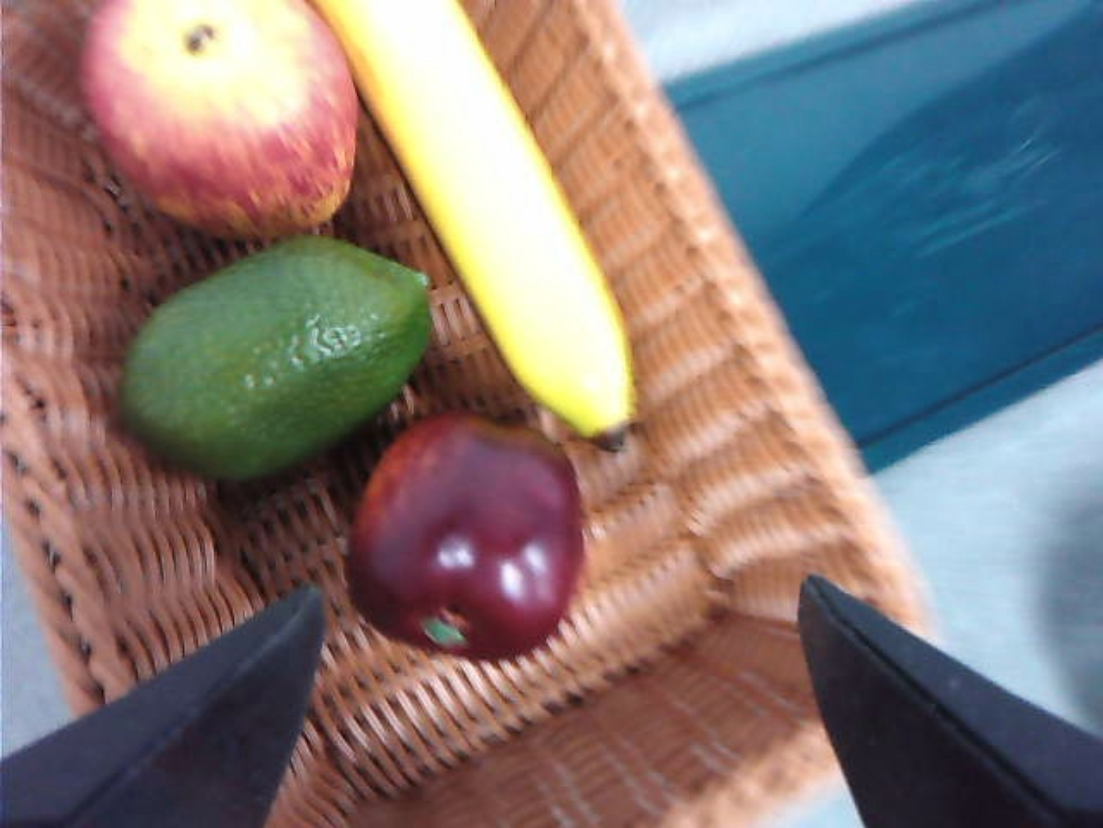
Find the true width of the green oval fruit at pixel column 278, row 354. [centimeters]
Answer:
5.3 cm
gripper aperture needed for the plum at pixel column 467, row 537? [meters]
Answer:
0.059 m
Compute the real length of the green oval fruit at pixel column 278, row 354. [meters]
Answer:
0.087 m
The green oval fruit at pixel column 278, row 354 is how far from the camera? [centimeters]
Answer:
19.7 cm
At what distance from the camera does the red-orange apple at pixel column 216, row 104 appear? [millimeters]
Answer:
196 mm
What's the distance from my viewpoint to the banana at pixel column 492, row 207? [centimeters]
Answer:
22.8 cm
